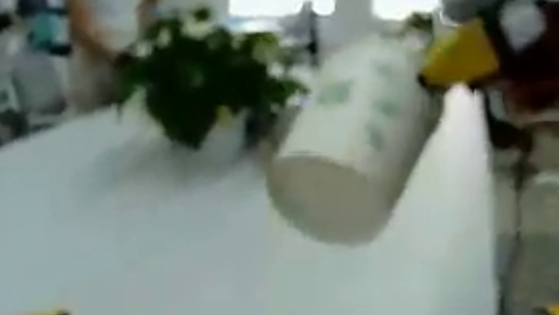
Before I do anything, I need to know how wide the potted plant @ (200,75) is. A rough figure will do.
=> 35 centimetres
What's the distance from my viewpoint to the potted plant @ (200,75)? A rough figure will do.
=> 76 centimetres
